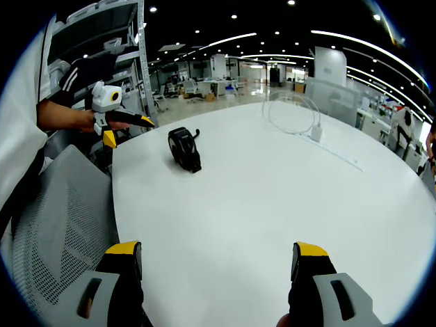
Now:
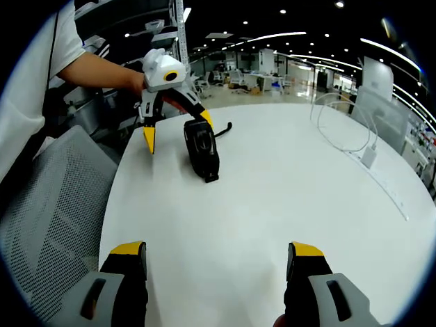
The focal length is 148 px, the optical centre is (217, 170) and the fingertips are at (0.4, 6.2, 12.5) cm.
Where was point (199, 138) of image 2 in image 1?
[183, 141]
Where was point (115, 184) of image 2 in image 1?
[115, 193]
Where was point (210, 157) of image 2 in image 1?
[192, 154]
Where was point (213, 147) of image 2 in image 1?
[194, 147]
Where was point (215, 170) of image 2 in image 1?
[198, 163]
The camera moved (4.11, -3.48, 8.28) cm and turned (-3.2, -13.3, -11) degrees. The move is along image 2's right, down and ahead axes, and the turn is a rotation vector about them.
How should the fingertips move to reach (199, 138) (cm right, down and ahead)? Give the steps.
Same point in image 1: (183, 141)
Lens distortion: small
With the camera's turn undone = (183, 141) rotated by (3.2, 13.3, 11) degrees = (224, 130)
Shift in x = 224 - 199 = 25 px
Pixels from centre = 224 - 217 = 7 px
Depth = (focal length * move right - pixels from centre * move ahead) / shift = (148 * 4.11 - 7 * 8.28) / 25 = (608.28 - 57.96) / 25 = 550.32 / 25 = 22.0 cm
Right of the camera: about -2.8 cm
Down from the camera: about -4.9 cm
Offset = (right, down, depth) - fingertips = (-2.8, -4.9, 22.0) - (0.4, 6.2, 12.5) = (-3.2, -11.1, 9.5) cm
Would the fingertips close on that exact spot? no
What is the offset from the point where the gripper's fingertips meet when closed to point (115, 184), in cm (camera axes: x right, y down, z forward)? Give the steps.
Same point in image 1: (115, 193)
Lens distortion: large, but it has little effect on this depth
With the camera's turn undone = (115, 193) rotated by (3.2, 13.3, 11) degrees = (158, 168)
Shift in x = 158 - 115 = 43 px
Pixels from centre = 158 - 217 = -59 px
Depth = (focal length * move right - pixels from centre * move ahead) / shift = (148 * 4.11 - (-59) * 8.28) / 43 = (608.28 - (-488.52)) / 43 = 1096.8 / 43 = 25.5 cm
Right of the camera: about -21.6 cm
Down from the camera: about 2.8 cm
Offset = (right, down, depth) - fingertips = (-21.6, 2.8, 25.5) - (0.4, 6.2, 12.5) = (-22.0, -3.4, 13.0) cm
Would the fingertips close on that exact spot? no
